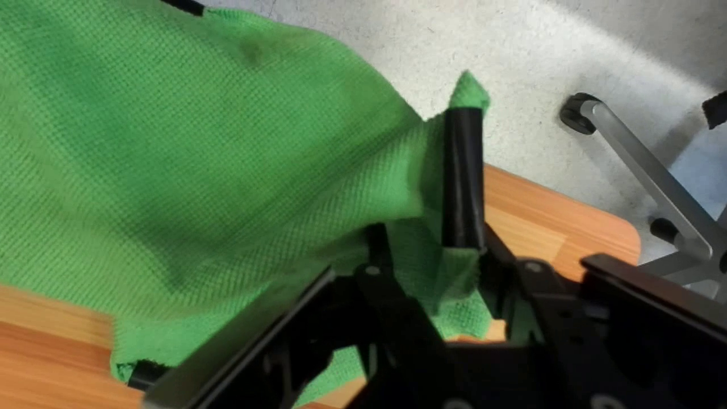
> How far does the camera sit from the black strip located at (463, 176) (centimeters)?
Estimated at 13.3 cm.
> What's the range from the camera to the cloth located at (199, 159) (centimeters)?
I'd estimate 15.7 cm.
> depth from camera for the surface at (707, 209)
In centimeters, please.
Estimated at 90.3 cm.
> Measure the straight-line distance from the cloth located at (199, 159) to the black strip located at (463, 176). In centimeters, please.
My estimate is 9.7 cm.
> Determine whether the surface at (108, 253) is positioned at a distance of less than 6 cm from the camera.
no
